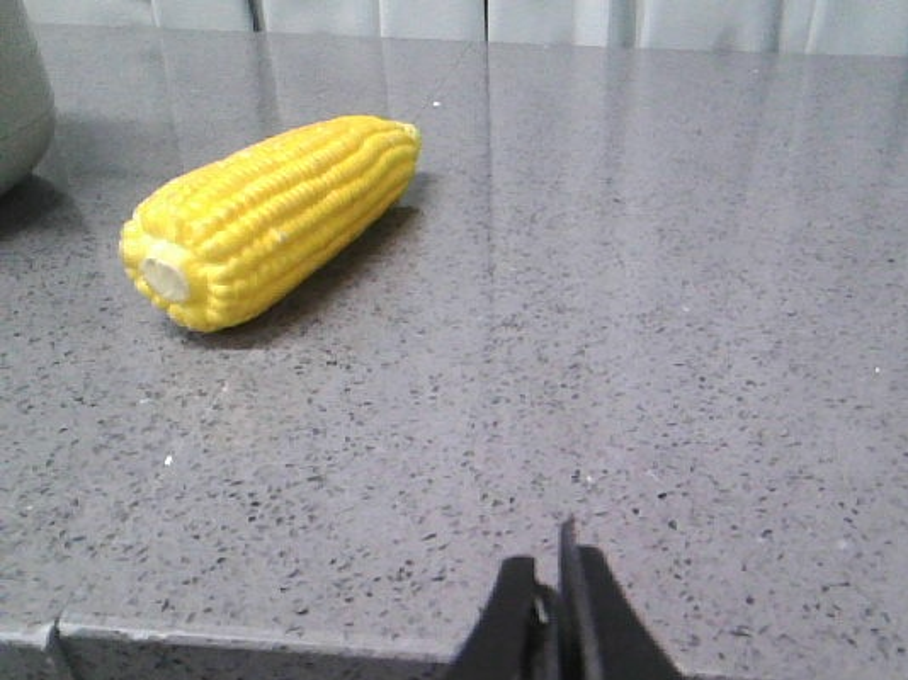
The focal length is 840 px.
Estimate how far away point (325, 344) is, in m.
0.29
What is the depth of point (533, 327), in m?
0.30
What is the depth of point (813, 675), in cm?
17.7
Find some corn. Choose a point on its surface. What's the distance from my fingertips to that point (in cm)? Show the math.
Where the fingertips would meet: at (559, 618), depth ≈ 11.7 cm
Corn: at (232, 233), depth ≈ 26.7 cm
Forward = object depth - fingertip depth = 26.7 - 11.7 = 15.0 cm
Right of the fingertips ≈ -10.0 cm
Down from the fingertips ≈ -8.1 cm
Total distance = √(forward² + right² + down²) = √(15.0² + (-10.0)² + (-8.1)²) = 19.8 cm
